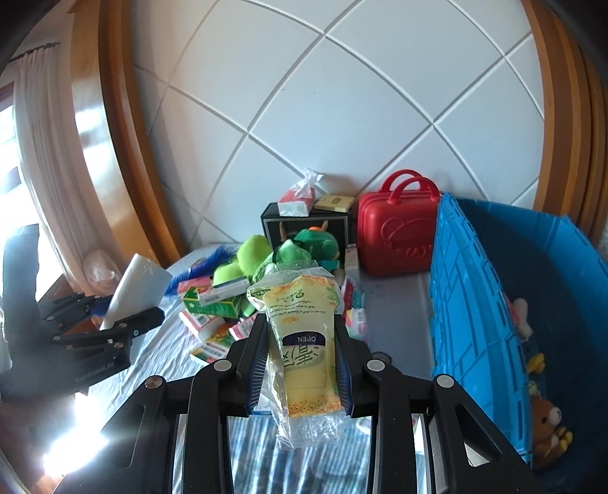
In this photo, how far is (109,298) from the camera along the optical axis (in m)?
0.173

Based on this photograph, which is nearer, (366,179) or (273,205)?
(366,179)

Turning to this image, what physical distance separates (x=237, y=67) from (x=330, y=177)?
50.0cm

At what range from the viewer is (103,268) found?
44.08 inches

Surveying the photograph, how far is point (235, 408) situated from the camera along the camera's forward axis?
0.213 ft

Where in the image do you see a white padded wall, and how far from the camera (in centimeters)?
(342, 95), 56.0 centimeters

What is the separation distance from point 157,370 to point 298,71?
3.109ft

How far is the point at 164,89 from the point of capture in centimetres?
62.0

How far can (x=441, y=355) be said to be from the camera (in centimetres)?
31.5

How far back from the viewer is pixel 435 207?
54.3 cm

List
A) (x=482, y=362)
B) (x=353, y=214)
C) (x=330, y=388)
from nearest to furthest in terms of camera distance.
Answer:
(x=330, y=388), (x=482, y=362), (x=353, y=214)

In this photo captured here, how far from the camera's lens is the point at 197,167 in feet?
2.670

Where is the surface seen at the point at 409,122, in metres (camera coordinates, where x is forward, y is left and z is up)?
(0.557, -0.328, 0.410)

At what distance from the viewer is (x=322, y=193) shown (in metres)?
0.774

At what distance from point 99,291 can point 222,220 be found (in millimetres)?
1075

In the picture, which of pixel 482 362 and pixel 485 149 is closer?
pixel 482 362

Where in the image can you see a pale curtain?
[34, 125]

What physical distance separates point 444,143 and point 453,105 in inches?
5.21

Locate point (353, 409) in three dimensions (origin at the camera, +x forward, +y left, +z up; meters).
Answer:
(0.064, -0.018, -0.049)
